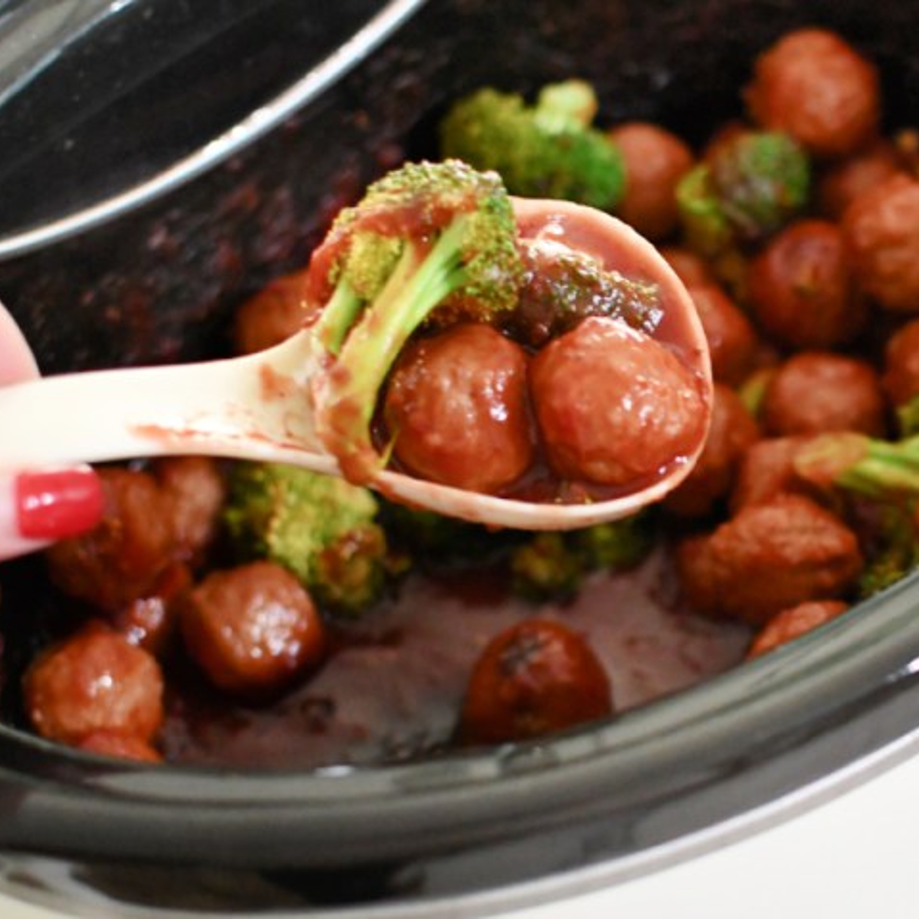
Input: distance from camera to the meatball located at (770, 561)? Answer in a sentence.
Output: The camera is separated from the meatball located at (770, 561) by 46.0 centimeters.
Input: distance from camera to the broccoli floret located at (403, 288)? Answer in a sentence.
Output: The camera is separated from the broccoli floret located at (403, 288) by 38.5 centimeters.
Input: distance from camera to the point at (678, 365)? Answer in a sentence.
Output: The camera is separated from the point at (678, 365) by 40.5 centimeters.
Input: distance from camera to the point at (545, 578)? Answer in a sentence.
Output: The camera is separated from the point at (545, 578) by 49.6 centimeters.
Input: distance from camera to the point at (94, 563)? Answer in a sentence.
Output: The camera is separated from the point at (94, 563) by 46.8 centimeters.
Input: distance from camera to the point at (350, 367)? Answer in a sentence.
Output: The camera is separated from the point at (350, 367) by 39.0 centimeters.
